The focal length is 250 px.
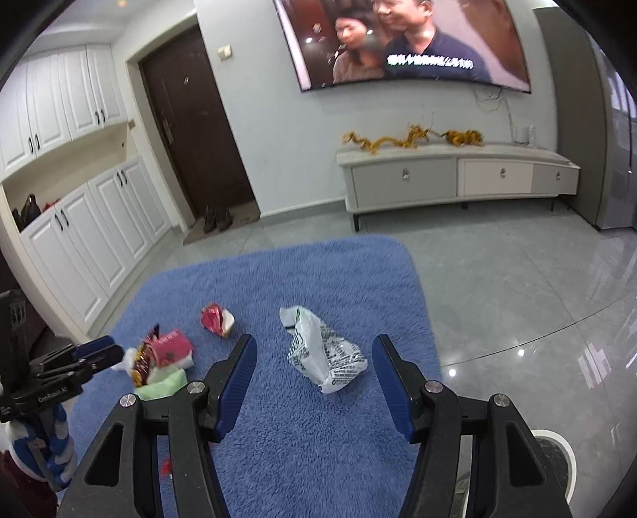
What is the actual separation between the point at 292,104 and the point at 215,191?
1337 mm

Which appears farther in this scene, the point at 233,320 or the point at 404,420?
the point at 233,320

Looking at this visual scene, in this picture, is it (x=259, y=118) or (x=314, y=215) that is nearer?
(x=259, y=118)

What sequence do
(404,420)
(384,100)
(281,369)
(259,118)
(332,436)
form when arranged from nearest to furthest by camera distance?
(404,420)
(332,436)
(281,369)
(384,100)
(259,118)

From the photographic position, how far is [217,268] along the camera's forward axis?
448mm

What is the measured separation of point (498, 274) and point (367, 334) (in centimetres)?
96.2

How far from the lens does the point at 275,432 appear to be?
194mm

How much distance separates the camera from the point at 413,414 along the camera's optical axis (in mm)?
70

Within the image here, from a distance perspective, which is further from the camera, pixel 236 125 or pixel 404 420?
pixel 236 125

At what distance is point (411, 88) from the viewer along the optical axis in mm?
1018

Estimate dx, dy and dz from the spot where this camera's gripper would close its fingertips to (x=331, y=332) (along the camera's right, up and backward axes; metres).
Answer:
(0.016, -0.020, -0.119)

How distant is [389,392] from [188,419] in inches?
3.09

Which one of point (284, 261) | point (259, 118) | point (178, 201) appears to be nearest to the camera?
point (284, 261)

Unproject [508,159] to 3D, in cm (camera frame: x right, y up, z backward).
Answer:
(112.8, 68.6, -96.5)

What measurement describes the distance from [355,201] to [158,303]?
1.09m

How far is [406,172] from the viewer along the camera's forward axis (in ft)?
3.67

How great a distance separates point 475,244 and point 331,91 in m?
1.14

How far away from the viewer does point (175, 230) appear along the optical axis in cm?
220.7

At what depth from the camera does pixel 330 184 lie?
149.2 cm

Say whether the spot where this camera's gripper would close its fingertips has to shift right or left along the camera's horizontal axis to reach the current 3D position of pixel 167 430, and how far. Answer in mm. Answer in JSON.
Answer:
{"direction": "left", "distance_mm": 54}

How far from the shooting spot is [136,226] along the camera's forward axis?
169.2cm

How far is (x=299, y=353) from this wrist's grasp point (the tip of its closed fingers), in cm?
9.1

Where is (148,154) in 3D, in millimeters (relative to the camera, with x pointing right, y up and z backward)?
(-1552, 1154, -1689)

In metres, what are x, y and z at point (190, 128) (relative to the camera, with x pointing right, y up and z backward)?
(-1.167, 1.400, -1.770)

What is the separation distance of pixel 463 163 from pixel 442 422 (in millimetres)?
1408

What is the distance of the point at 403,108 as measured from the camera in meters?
1.11

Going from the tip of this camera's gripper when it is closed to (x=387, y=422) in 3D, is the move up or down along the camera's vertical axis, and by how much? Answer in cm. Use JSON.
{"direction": "down", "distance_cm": 8.9}
